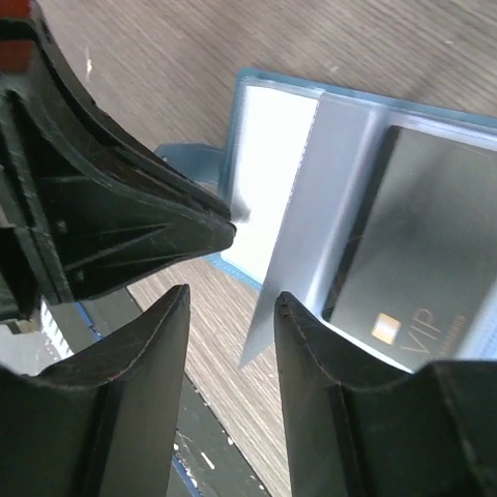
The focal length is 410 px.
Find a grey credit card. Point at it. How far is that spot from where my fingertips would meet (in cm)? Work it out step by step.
Where the fingertips would meet: pixel (230, 297), depth ≈ 14.9 cm
Grey credit card: pixel (448, 204), depth ≈ 14.2 cm
Forward = object depth - fingertip depth = 14.2 - 14.9 = -0.7 cm
Right of the fingertips ≈ 7.7 cm
Down from the fingertips ≈ -3.3 cm
Straight-line distance = √(forward² + right² + down²) = √((-0.7)² + 7.7² + (-3.3)²) = 8.4 cm
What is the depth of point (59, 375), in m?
0.07
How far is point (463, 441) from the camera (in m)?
0.03
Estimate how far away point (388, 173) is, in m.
0.15
